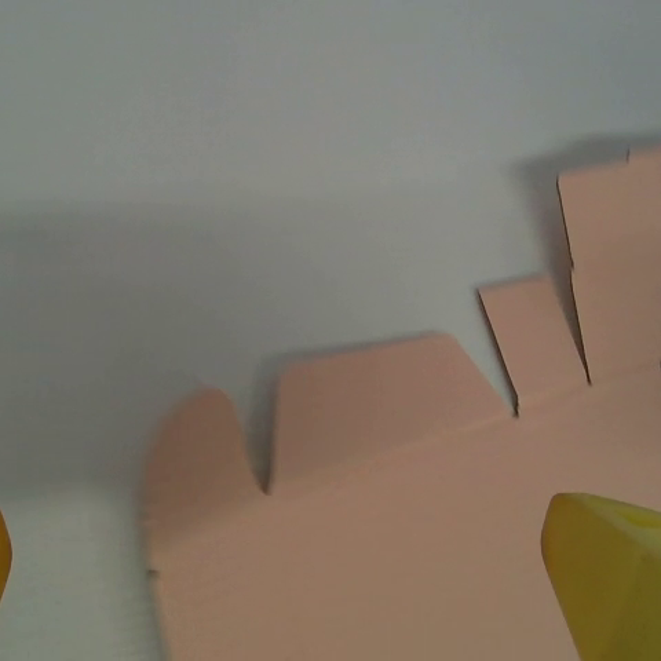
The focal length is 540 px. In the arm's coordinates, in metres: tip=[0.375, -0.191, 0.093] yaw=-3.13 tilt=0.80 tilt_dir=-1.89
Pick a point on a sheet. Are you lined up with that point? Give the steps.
Sheet: at (411, 510)
Spot straight below the gripper: (184, 512)
Gap right in the picture ≈ 0.077 m
Gap up in the picture ≈ 0.000 m
Picture right, in the arm's axes = (cos(yaw), sin(yaw)) = (cos(-3.13), sin(-3.13)) = (-1.000, -0.012)
Picture up, in the arm's axes = (-sin(yaw), cos(yaw)) = (0.012, -1.000)
Move = gap right · picture right + gap up · picture up = 0.077 · (-1.000, -0.012) + 0.000 · (0.012, -1.000) = (-0.077, -0.001) m
Target = tip + move = (0.375, -0.191) + (-0.077, -0.001) = (0.298, -0.192) m
Length of the move = √((-0.077)² + (-0.001)²) = 0.077 m
Lined up (within 0.02 m)? 0.077 ≥ 0.02, so no
